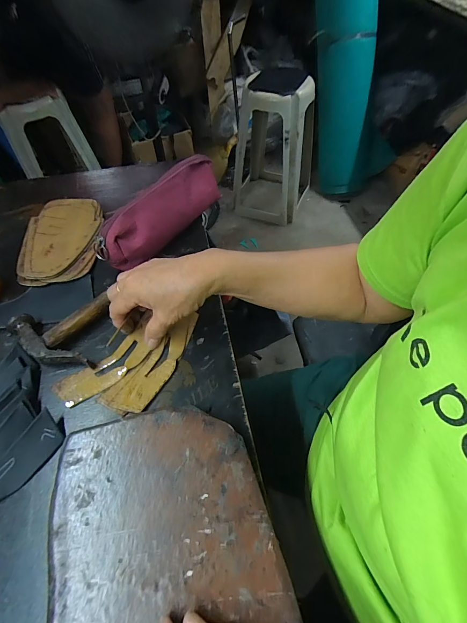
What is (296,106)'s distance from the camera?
1130 millimetres

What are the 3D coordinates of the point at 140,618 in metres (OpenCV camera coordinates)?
(-0.066, 0.219, 0.215)

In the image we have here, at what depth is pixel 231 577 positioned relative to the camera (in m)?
0.225

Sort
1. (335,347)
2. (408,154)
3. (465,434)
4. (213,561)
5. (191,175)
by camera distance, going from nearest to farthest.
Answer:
(465,434) < (213,561) < (191,175) < (335,347) < (408,154)

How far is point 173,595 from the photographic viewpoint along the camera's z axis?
221 mm

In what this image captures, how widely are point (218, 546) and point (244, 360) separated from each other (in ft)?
2.917

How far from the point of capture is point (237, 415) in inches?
12.25

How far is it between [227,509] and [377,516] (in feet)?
0.380

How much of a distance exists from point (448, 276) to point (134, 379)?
300mm

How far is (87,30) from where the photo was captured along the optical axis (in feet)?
3.656

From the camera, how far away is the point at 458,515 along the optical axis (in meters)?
0.171

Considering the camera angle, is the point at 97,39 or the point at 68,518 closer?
the point at 68,518

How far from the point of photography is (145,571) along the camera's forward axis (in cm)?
22.9

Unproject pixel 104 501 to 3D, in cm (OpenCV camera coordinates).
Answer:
(-11.0, 16.1, 25.6)

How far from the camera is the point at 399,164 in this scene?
143.7cm

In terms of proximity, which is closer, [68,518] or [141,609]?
[141,609]

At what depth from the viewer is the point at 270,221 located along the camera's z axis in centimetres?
154.1

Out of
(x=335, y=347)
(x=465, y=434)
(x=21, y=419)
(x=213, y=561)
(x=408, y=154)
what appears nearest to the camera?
(x=465, y=434)

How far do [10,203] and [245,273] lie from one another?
19.36 inches

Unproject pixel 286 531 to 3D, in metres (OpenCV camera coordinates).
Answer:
(0.136, 0.567, 0.775)

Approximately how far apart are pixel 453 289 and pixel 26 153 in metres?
1.680

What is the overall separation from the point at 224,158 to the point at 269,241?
2.063 feet

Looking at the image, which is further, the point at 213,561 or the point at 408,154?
the point at 408,154
